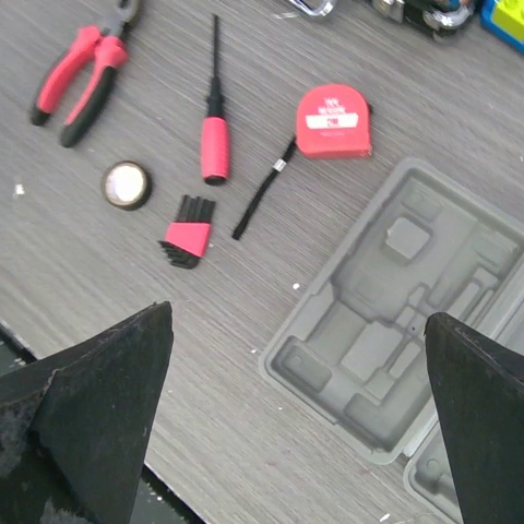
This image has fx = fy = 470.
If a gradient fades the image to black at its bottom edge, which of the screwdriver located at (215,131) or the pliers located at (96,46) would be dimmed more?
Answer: The screwdriver.
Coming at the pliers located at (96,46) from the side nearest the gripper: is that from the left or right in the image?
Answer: Right.
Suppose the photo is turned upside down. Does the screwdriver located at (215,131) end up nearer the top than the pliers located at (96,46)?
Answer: Yes.
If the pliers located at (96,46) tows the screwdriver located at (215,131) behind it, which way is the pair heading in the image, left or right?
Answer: Left.
